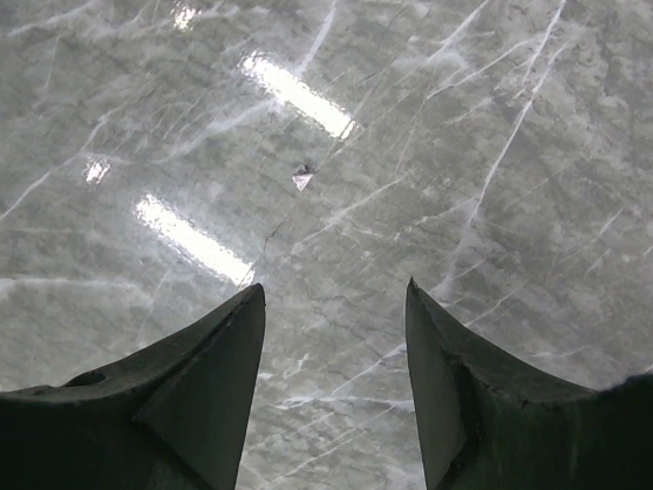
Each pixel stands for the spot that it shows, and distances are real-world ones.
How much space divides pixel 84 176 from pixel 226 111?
0.088 metres

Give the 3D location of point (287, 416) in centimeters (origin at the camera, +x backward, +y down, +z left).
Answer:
(-26.4, 9.8, 2.2)

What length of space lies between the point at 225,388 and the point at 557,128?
20.1cm

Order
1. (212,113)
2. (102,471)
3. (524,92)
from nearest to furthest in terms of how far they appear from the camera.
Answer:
(102,471), (524,92), (212,113)

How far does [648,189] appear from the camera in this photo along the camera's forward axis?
0.722ft

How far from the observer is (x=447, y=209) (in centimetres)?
23.5

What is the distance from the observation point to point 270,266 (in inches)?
9.89

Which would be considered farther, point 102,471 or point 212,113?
point 212,113

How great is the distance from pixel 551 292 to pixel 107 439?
0.228 meters

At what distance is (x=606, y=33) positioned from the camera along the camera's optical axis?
0.212 m

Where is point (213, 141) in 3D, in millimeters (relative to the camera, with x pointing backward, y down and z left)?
(-245, -55, 59)

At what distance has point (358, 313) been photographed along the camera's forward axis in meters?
0.249

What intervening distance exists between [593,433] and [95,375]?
0.078 metres

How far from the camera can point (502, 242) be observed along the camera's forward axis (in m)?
0.233

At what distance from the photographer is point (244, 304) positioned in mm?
128

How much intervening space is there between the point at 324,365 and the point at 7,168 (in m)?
0.207

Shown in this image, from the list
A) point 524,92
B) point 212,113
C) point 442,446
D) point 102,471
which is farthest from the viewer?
point 212,113

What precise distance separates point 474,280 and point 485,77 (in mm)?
103

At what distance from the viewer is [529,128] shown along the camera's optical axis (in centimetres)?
22.3

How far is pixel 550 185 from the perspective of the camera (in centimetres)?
22.6

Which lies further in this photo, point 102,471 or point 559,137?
point 559,137

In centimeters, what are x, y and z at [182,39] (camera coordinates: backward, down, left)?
(-23.9, -10.6, 7.4)

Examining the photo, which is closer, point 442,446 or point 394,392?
point 442,446
